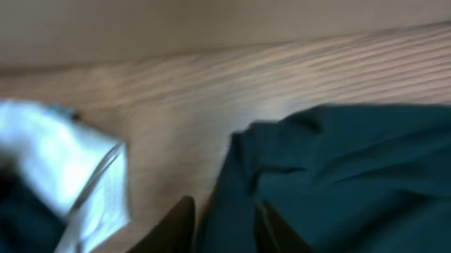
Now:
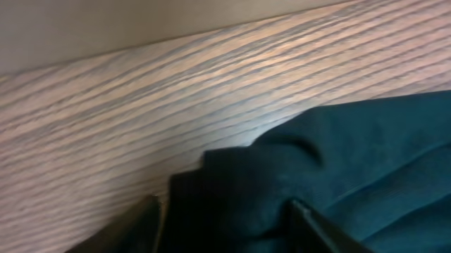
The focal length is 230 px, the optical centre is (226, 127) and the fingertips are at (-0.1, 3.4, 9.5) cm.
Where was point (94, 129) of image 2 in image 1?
[188, 100]
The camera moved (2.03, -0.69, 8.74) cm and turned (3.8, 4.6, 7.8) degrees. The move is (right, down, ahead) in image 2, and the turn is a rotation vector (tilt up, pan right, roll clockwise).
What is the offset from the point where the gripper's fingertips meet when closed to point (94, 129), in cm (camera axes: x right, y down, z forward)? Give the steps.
Match in image 1: (188, 100)
Lens distortion: small
Corrected for the turn = (188, 100) rotated by (-3.8, -4.6, -7.8) degrees = (167, 122)
Parallax in x = 167 − 94 = 73 px
Pixels from centre = 167 − 226 = -59 px
Depth = (focal length × move right − pixels from centre × move ahead) / parallax = (230 × 2.03 − (-59) × 8.74) / 73 = (466.9 − (-515.66)) / 73 = 982.56 / 73 = 13.5 cm
Right of the camera = (x − centre x) × depth / focal length = (94 − 226) × 13.5 / 230 = -7.7 cm
Down from the camera = (y − centre y) × depth / focal length = (129 − 127) × 13.5 / 230 = 0.1 cm
From the fingertips = (right, down, depth) − fingertips = (-7.7, 0.1, 13.5) − (-0.1, 3.4, 9.5) = (-7.6, -3.3, 4.0) cm
If I closed now, would that point be between the fingertips? no
